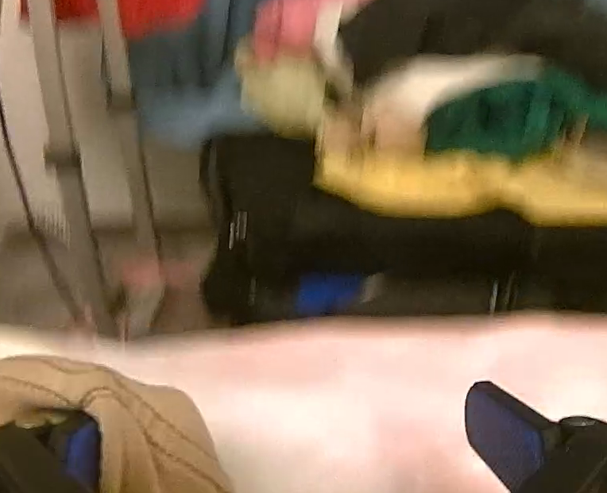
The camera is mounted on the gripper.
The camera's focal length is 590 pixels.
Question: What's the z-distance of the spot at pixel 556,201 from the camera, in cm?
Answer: 76.2

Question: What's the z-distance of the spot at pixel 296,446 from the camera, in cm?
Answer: 24.0

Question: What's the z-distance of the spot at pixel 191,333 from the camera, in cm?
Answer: 99.7

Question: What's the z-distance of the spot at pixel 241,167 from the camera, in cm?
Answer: 83.1

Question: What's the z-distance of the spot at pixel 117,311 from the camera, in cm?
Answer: 98.5

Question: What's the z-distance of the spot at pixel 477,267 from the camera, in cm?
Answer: 76.7

